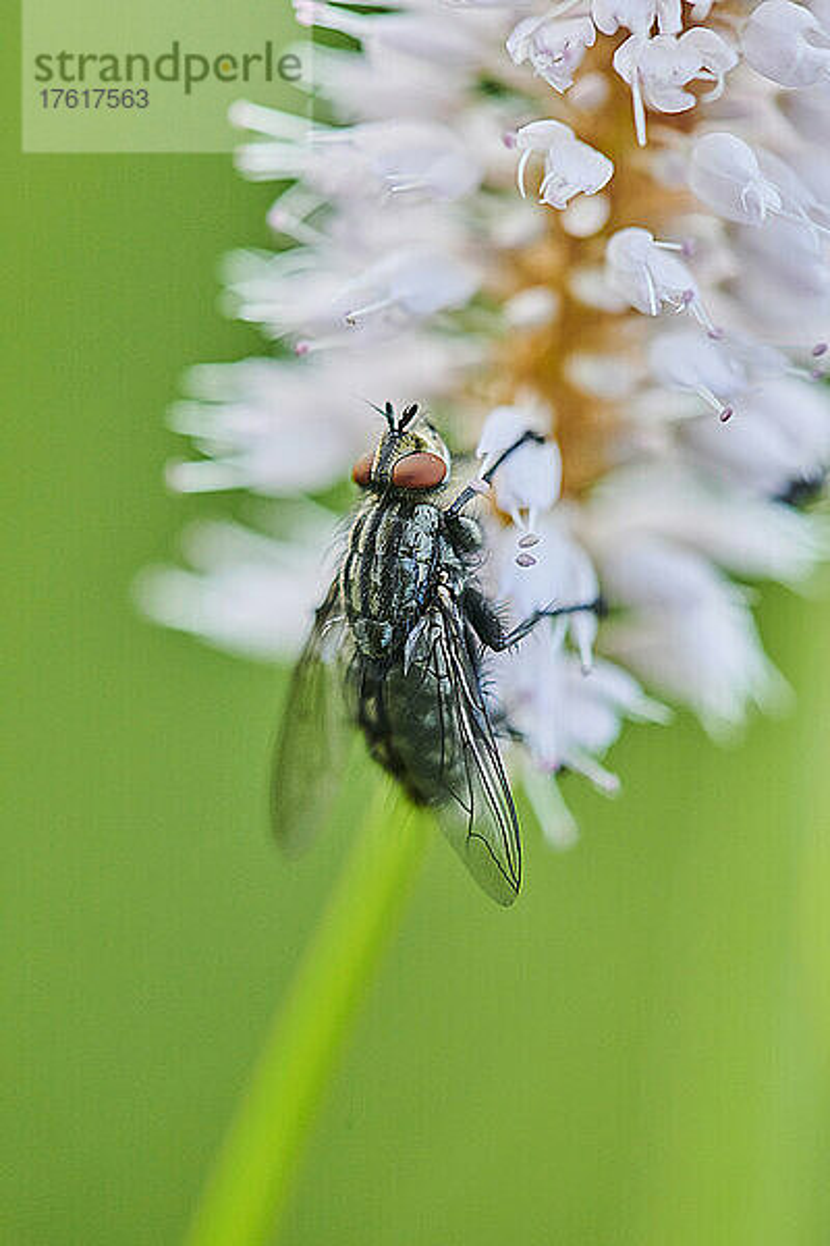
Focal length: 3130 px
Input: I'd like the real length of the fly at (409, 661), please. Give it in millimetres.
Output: 12
